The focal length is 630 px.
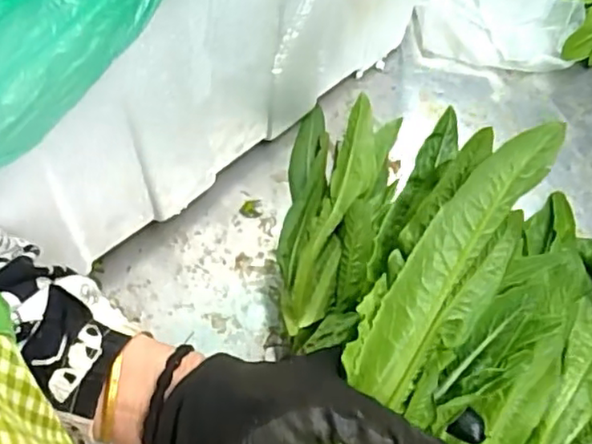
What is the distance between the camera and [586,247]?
514 mm

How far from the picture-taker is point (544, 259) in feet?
1.38

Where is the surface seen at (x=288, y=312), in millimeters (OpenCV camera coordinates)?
(-6, 67, 467)

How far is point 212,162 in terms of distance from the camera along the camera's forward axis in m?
0.51

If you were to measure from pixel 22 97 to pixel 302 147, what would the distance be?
319mm

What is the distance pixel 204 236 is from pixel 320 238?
0.10 meters

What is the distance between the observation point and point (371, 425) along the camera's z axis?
0.28 meters

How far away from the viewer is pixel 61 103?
28.9cm

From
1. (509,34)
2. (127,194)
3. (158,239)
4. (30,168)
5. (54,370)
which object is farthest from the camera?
(509,34)

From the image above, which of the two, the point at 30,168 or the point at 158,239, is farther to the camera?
the point at 158,239

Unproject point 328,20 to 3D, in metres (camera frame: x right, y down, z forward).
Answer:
(0.025, -0.155, 0.482)

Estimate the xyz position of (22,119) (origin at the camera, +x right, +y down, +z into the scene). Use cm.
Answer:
(-12.0, -4.5, 27.6)

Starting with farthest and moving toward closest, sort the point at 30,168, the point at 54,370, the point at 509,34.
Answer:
the point at 509,34, the point at 30,168, the point at 54,370

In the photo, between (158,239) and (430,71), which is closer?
(158,239)

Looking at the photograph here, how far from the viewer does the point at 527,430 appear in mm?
407

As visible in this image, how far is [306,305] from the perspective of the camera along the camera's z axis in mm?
469

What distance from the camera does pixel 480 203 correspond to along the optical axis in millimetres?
318

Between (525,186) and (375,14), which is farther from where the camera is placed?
(375,14)

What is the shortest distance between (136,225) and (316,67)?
0.644 feet

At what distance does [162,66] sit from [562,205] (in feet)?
1.12

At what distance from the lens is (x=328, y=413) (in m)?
0.29

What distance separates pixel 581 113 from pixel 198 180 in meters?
0.36

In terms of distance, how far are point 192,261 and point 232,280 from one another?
0.123 feet
